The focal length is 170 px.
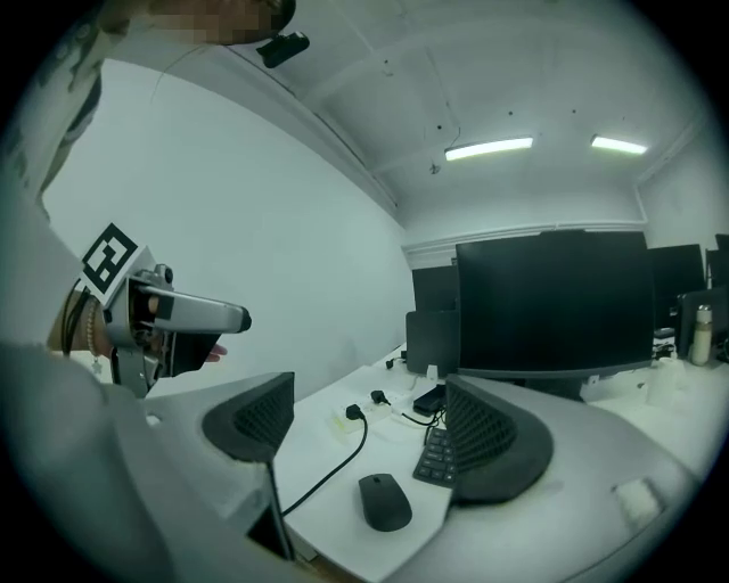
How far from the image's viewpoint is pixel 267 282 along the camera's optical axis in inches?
39.42

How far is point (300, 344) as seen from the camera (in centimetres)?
118.5

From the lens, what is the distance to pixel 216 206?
726 mm

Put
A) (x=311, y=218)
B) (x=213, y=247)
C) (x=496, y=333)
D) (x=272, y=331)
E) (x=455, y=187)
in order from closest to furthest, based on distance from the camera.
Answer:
(x=496, y=333) < (x=213, y=247) < (x=272, y=331) < (x=311, y=218) < (x=455, y=187)

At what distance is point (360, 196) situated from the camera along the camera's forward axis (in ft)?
6.74

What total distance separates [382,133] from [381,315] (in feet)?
8.88

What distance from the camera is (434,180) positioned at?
2895 millimetres

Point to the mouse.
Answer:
(386, 502)

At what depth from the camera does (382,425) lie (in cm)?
35.6

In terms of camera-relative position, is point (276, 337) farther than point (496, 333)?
Yes

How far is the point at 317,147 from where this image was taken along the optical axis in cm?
172.8

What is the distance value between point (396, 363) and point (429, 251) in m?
3.01

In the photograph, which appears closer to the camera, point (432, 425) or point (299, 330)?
point (432, 425)

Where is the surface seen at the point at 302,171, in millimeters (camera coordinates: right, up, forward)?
(-531, 1039, 1258)

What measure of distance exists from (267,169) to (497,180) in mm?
3711

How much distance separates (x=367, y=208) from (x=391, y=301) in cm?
137.8

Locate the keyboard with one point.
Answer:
(433, 454)

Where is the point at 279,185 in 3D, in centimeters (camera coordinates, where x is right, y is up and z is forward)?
(-62.5, 79.3, 108.0)

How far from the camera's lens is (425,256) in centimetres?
350.4
